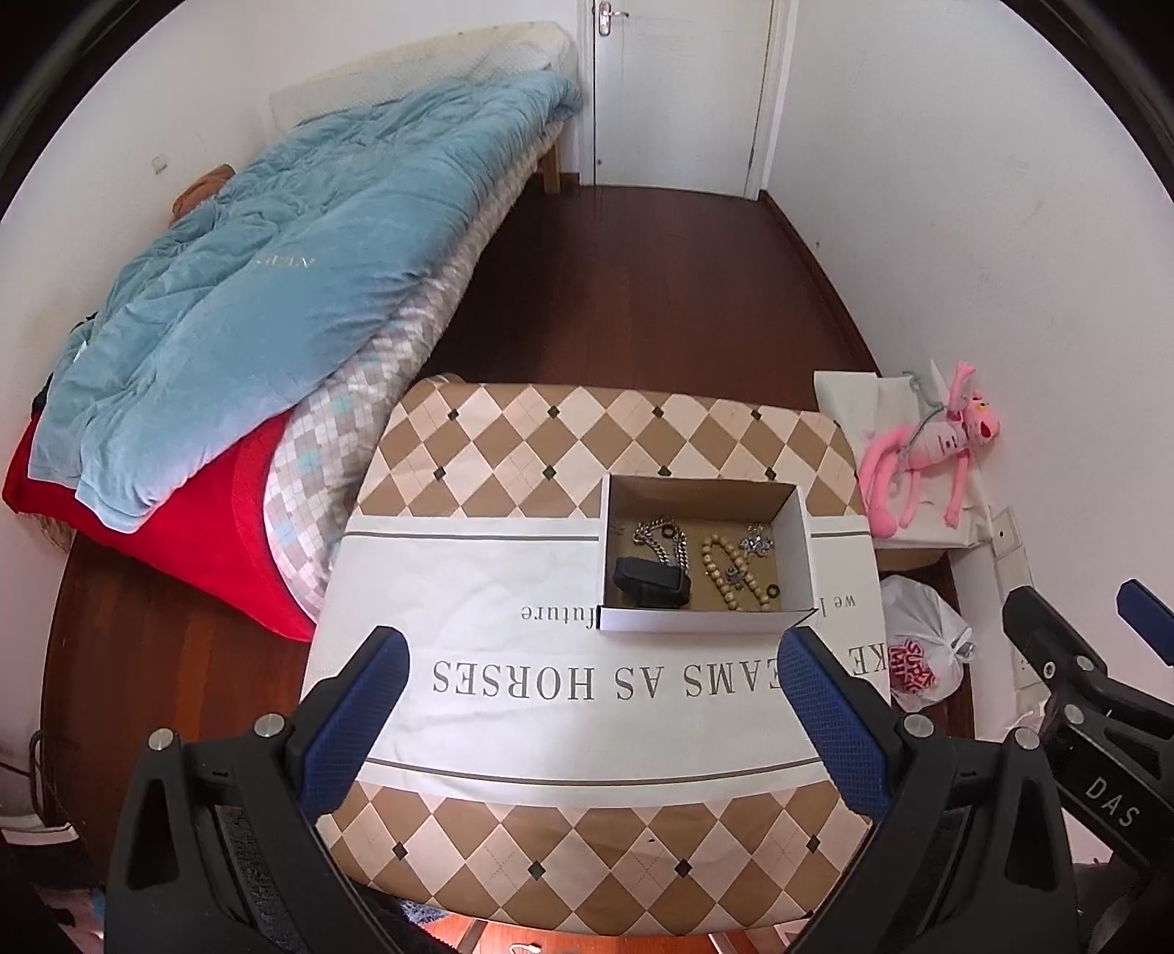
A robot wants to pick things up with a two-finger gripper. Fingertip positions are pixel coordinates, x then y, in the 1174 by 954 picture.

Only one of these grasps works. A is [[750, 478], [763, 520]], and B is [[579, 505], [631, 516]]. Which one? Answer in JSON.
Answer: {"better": "B", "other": "off_balance"}

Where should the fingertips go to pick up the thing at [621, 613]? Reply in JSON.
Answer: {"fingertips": [[686, 602], [689, 642]]}

